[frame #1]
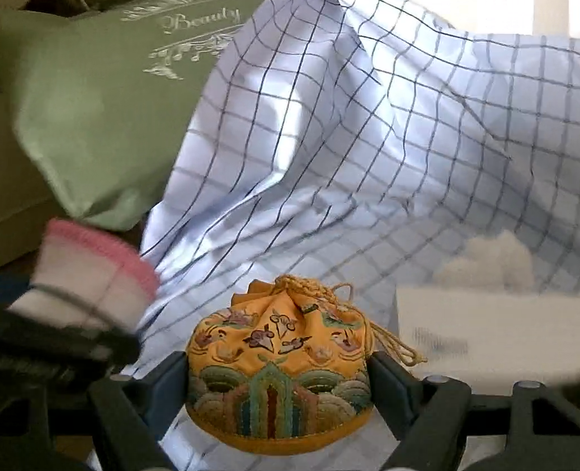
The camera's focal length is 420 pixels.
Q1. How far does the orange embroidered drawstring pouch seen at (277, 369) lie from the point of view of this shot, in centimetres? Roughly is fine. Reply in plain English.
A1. I'd estimate 11 centimeters.

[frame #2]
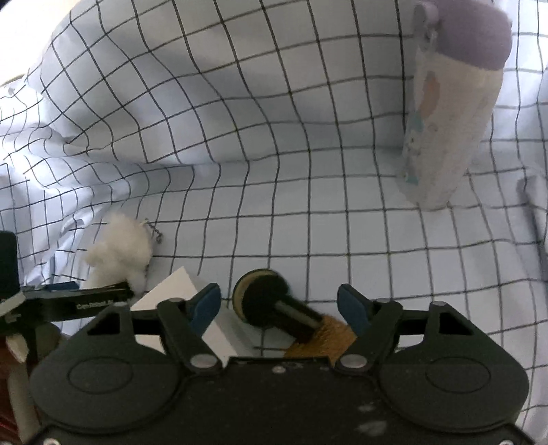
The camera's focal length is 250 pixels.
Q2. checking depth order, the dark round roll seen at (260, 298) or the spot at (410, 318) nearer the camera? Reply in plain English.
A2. The spot at (410, 318) is closer.

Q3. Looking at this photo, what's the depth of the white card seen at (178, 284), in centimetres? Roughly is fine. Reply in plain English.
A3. Depth: 19 centimeters.

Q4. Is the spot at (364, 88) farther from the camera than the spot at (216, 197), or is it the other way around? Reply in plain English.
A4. That would be the spot at (216, 197).

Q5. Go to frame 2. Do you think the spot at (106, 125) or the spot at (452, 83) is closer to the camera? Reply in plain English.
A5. The spot at (452, 83) is nearer.

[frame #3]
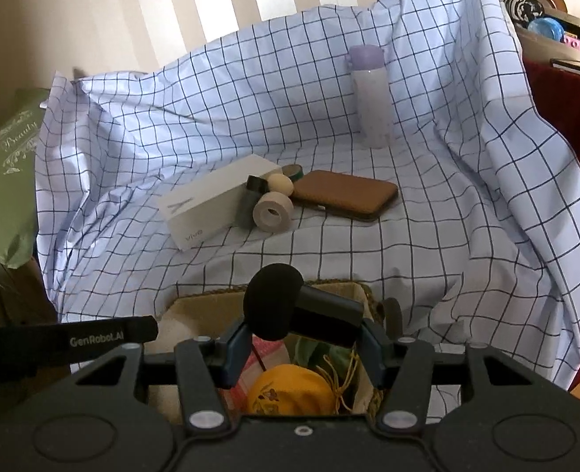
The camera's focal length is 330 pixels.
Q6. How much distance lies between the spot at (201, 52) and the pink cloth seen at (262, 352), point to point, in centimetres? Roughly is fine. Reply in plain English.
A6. Roughly 58 centimeters.

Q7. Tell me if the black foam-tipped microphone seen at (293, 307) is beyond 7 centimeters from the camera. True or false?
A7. True

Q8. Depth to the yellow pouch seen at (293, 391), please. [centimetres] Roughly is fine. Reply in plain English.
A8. Maybe 25 centimeters.

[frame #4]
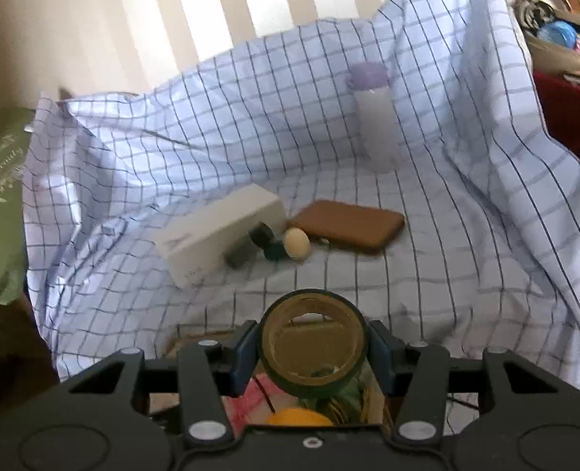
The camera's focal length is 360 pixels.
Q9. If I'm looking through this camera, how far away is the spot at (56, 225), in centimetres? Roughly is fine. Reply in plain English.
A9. I'd say 53 centimeters.

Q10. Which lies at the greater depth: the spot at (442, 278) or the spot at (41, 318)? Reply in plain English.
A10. I'd go with the spot at (41, 318).

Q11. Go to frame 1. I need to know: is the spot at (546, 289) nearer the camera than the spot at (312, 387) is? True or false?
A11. False

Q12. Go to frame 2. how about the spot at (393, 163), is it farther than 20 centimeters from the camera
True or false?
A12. True

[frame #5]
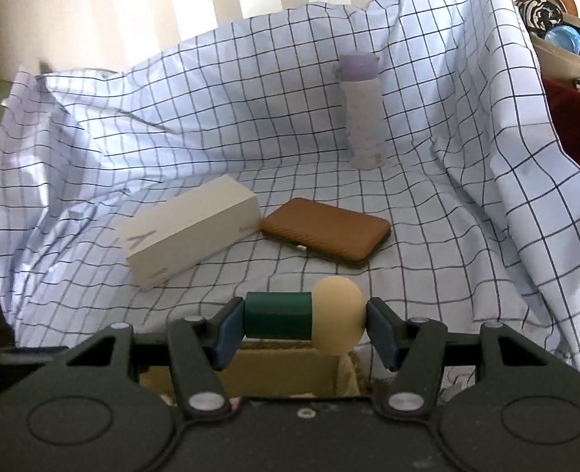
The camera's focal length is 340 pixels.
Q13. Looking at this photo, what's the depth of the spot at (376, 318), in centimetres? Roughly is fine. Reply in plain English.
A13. About 11 centimeters.

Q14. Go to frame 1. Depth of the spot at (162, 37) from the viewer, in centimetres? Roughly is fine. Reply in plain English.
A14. It's roughly 42 centimeters from the lens.

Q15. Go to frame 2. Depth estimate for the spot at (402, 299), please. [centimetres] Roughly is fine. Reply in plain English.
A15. I'd estimate 20 centimeters.

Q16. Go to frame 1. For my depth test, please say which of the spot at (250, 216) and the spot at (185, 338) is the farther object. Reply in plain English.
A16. The spot at (250, 216) is further away.

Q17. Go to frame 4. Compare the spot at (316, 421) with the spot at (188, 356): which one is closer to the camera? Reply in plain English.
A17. Should be the spot at (188, 356).

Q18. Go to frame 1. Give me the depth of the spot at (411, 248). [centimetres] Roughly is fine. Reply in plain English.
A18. It's roughly 44 centimeters from the lens.

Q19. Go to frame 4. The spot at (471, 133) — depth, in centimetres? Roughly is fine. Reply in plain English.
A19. Looks like 49 centimeters.

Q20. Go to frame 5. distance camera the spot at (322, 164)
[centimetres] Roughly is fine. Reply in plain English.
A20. It's about 56 centimeters away.

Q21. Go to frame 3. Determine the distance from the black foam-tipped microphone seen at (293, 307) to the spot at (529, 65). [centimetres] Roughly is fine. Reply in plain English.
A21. I get 39 centimeters.

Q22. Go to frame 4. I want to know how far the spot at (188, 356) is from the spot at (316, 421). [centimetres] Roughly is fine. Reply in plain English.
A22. About 22 centimeters apart.

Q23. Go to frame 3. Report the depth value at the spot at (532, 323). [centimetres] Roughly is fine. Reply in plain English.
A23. Looks like 29 centimeters.

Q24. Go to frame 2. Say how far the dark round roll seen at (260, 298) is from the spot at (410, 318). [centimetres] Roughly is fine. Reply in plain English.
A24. Around 14 centimeters, point to point.

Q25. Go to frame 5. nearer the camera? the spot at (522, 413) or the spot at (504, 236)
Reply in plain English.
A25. Should be the spot at (522, 413).

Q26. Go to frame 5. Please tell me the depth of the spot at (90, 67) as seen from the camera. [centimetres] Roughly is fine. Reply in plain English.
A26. 57 centimeters or so.

